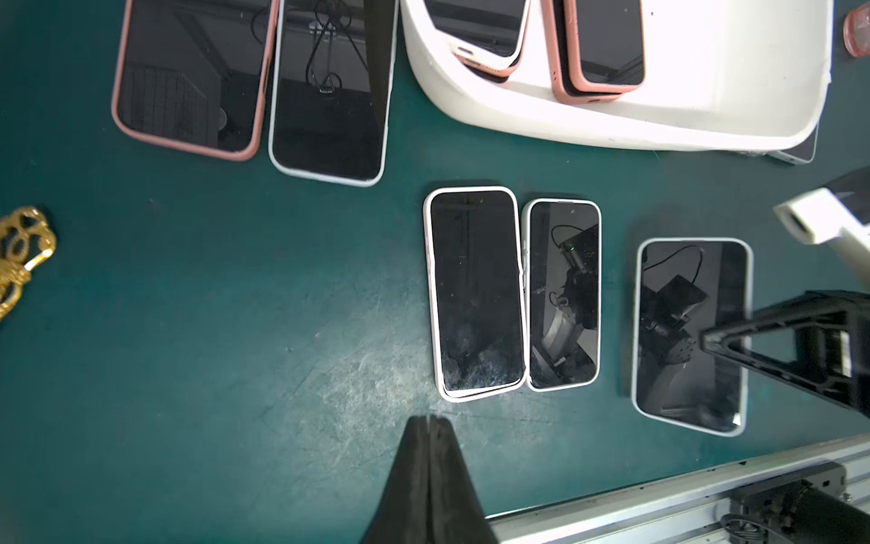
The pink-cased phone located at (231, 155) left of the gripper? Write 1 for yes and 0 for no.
1

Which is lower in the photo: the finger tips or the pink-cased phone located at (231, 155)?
The finger tips.

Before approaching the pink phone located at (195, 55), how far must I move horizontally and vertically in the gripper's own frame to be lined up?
5.7 in left, then 4.3 in up.

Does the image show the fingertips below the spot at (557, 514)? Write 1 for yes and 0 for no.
0.

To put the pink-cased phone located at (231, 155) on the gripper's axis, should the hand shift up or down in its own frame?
Up.

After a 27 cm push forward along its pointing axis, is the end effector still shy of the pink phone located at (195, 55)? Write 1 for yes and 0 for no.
0

